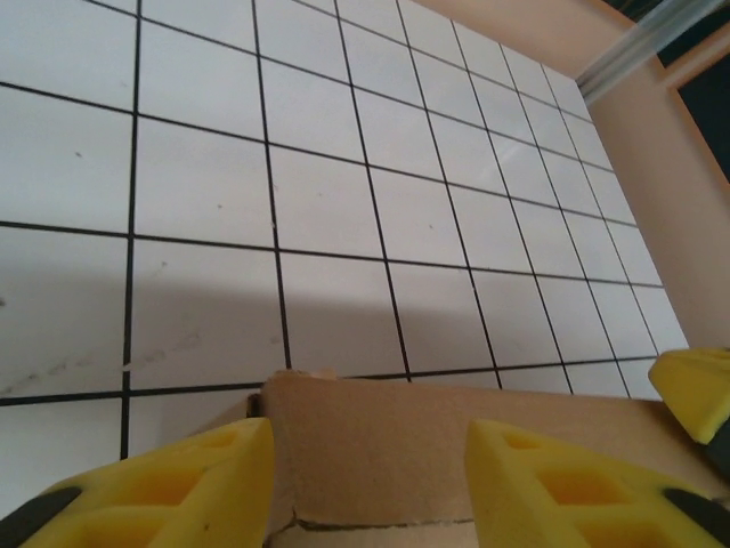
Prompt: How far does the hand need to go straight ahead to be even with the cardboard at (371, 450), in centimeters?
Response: 2.1cm or so.

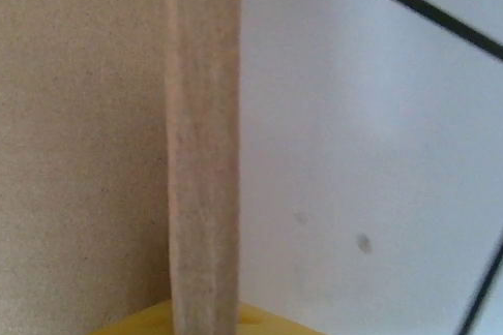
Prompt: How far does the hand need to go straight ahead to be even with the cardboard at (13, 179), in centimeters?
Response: 1.0cm or so.

